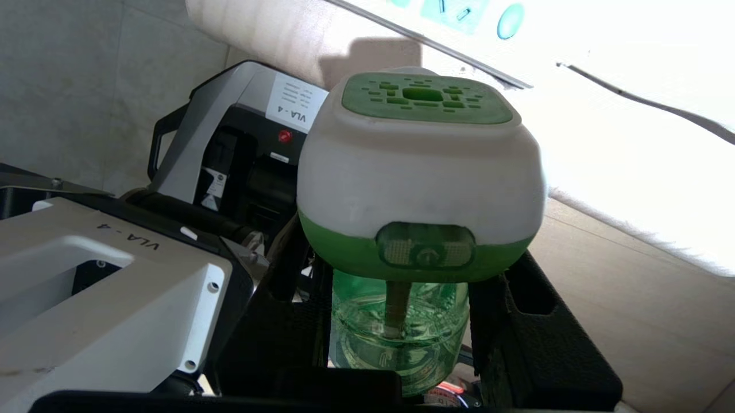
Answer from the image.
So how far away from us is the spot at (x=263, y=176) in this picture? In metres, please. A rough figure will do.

0.88 metres

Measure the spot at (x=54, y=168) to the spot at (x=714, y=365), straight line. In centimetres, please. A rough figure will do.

220 centimetres

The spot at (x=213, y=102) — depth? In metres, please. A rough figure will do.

0.80 metres

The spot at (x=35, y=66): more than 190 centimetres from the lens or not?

No

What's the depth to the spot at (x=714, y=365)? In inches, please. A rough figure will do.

43 inches

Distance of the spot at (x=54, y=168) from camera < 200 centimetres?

Yes

